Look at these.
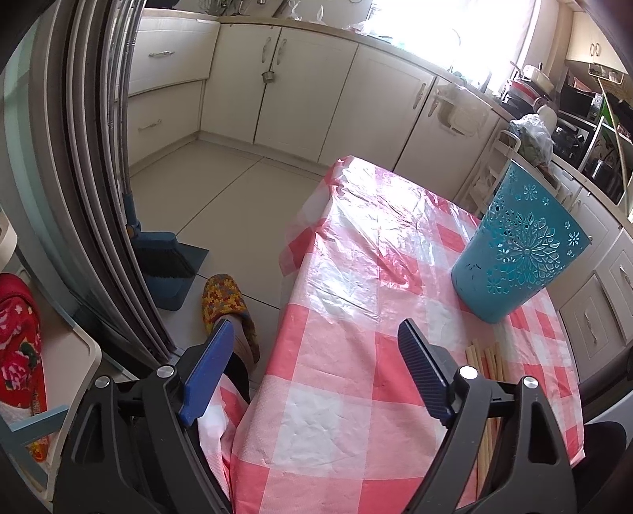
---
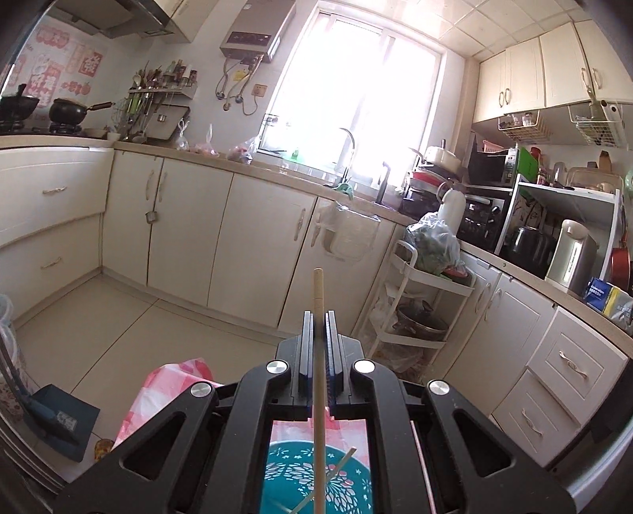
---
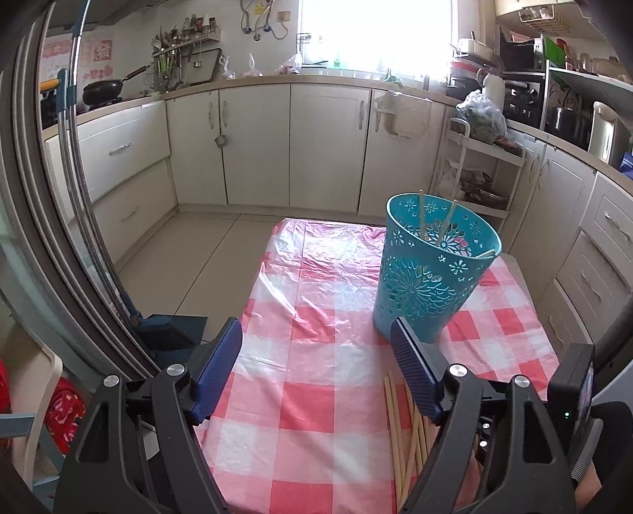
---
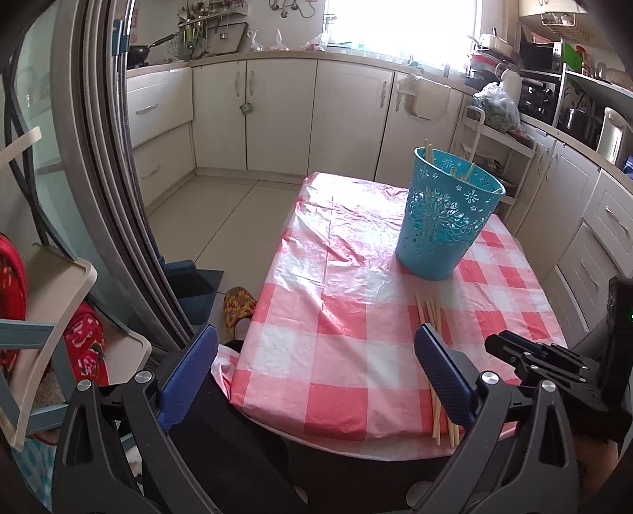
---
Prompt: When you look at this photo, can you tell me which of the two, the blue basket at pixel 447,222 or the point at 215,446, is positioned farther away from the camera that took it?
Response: the blue basket at pixel 447,222

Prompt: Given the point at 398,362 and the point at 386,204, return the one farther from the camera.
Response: the point at 386,204

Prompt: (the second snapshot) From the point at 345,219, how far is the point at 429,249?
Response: about 0.335 meters

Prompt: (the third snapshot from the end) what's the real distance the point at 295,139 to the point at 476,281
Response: about 1.343 meters

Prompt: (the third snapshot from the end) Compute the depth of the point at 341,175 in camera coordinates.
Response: about 1.512 meters

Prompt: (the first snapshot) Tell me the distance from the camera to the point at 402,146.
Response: about 1.037 meters

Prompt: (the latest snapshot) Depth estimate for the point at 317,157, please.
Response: about 1.257 meters

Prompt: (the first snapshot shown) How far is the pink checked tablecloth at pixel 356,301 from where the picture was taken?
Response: about 0.197 meters

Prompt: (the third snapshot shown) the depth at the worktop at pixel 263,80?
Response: about 0.911 meters

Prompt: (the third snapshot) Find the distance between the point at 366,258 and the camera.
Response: about 0.422 meters

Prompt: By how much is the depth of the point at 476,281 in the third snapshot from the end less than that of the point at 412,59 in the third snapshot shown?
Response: 0.244 meters

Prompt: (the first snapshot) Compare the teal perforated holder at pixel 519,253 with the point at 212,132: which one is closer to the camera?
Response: the teal perforated holder at pixel 519,253

